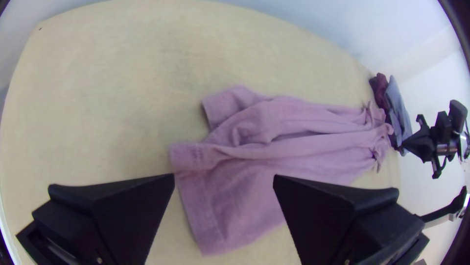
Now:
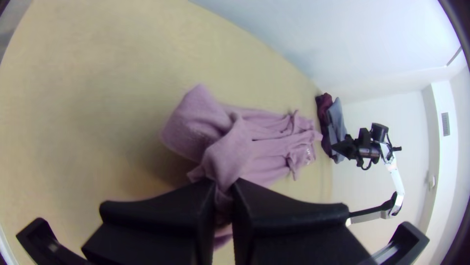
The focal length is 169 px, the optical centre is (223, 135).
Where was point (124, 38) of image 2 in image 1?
[101, 58]
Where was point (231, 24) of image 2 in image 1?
[242, 10]
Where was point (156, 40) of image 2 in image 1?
[139, 49]
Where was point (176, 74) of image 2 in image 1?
[168, 83]
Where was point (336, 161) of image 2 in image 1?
[402, 153]
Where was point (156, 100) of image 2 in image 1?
[142, 121]
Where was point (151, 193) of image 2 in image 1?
hidden
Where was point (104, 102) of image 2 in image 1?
[83, 135]
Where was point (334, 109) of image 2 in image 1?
[391, 91]
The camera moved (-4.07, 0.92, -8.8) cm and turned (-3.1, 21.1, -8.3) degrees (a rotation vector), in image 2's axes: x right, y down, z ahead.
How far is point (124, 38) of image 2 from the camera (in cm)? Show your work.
In image 1: (101, 58)
Lens distortion: too large to triangulate
Depth by eye: about 17.1 cm
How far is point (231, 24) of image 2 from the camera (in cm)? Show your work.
In image 1: (242, 10)
Lens distortion: too large to triangulate
Depth by eye: about 33.5 cm
